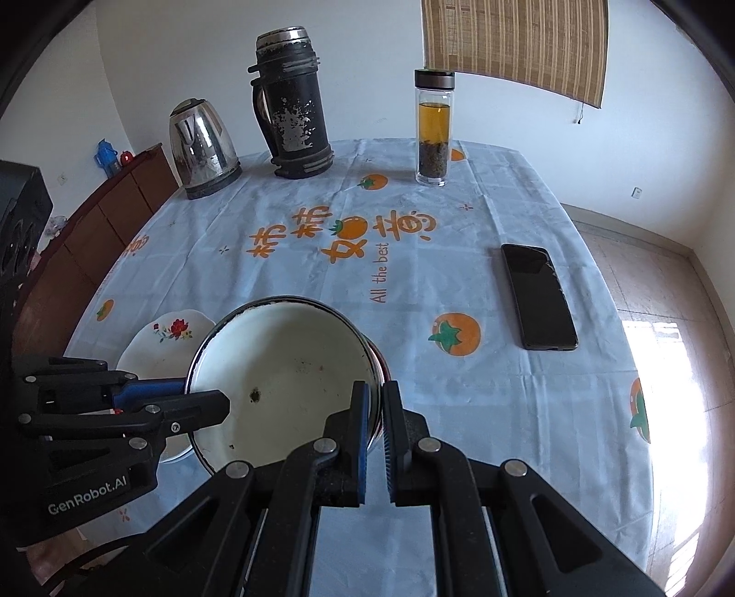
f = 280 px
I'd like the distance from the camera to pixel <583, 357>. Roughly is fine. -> 0.25 m
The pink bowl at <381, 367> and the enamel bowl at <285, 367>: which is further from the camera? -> the enamel bowl
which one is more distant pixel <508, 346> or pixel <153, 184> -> pixel <153, 184>
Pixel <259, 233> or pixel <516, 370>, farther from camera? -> pixel <259, 233>
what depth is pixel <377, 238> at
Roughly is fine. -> 0.39 m
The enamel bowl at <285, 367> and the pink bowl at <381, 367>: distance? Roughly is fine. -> 0.07 m
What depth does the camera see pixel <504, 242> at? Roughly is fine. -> 0.37 m
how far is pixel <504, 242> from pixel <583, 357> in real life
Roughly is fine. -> 0.20 m
